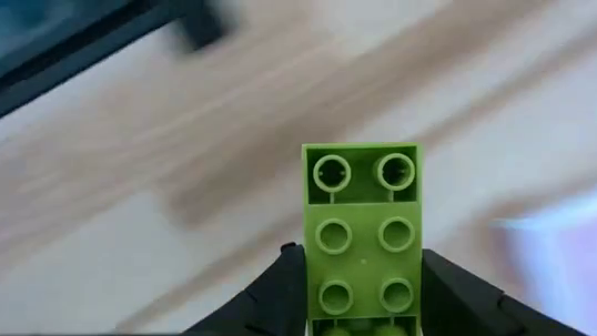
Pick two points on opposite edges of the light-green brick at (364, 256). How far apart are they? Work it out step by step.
Physical size ≈ 3.0 cm
Opposite edges: (305, 258), (420, 256)
Apparent size = sqrt((420 - 305)^2 + (258 - 256)^2) = 115 px
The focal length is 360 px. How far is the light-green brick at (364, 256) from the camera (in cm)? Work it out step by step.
Distance = focal length * physical size / apparent size = 360 * 3.0 / 115 = 9.4 cm
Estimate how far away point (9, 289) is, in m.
0.150
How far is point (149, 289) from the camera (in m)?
0.154
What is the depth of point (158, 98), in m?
0.153
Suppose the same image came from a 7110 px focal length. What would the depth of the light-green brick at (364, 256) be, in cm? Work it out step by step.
Distance = focal length * physical size / apparent size = 7110 * 3.0 / 115 = 185.5 cm
